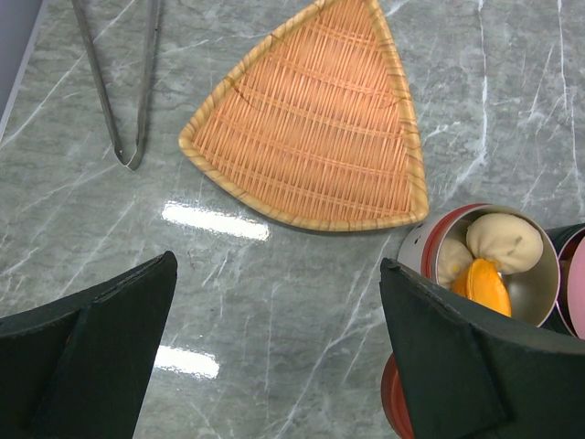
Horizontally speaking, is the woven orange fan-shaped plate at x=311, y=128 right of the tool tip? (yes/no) yes
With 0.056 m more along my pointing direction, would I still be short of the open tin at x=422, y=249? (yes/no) yes
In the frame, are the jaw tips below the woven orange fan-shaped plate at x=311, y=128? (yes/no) yes
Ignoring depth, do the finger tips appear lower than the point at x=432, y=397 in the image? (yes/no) no
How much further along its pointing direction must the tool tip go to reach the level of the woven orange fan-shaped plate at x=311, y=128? approximately 21.5 cm
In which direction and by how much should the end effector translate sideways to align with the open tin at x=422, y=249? 11.6 cm right
